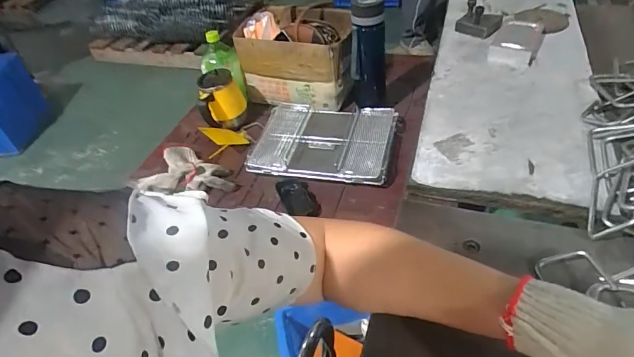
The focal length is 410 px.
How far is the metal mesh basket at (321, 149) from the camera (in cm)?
93.0
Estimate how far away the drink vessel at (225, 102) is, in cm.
101.6
